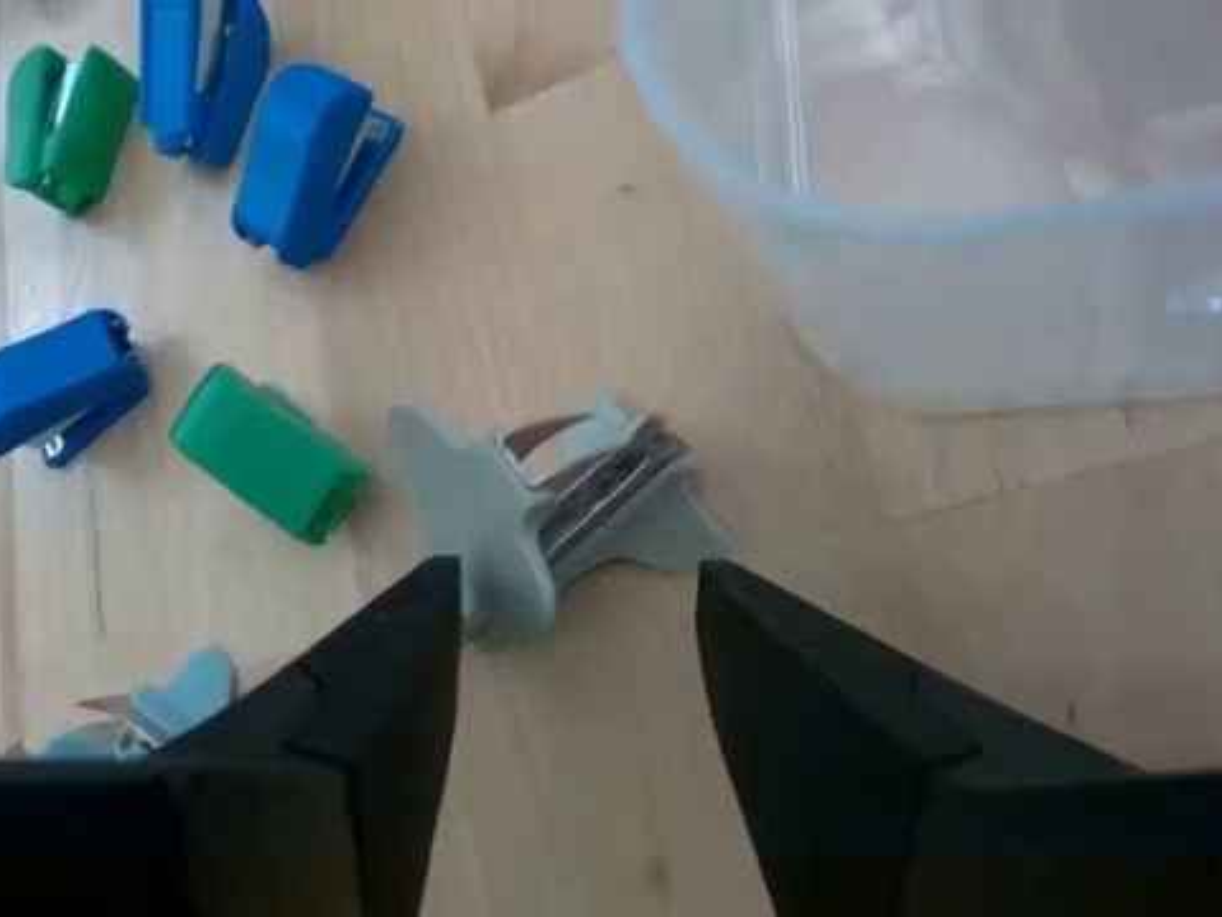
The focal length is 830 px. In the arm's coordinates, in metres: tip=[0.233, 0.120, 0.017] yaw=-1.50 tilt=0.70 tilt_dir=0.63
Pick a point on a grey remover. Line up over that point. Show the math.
Grey remover: pixel (548, 518)
Going straight down, the gripper lands at: (655, 608)
Gap right in the image ≈ -0.015 m
Gap up in the image ≈ 0.015 m
Image right, in the arm's axes = (cos(yaw), sin(yaw)) = (cos(-1.50), sin(-1.50)) = (0.071, -0.997)
Image up, in the arm's axes = (-sin(yaw), cos(yaw)) = (0.997, 0.071)
Move = gap right * image right + gap up * image up = -0.015 * (0.071, -0.997) + 0.015 * (0.997, 0.071) = (0.014, 0.016) m
Target = tip + move = (0.233, 0.120) + (0.014, 0.016) = (0.247, 0.136) m
Length of the move = sqrt(0.014^2 + 0.016^2) = 0.021 m
Lined up before the move (within 0.02 m)? 0.021 >= 0.02, so no
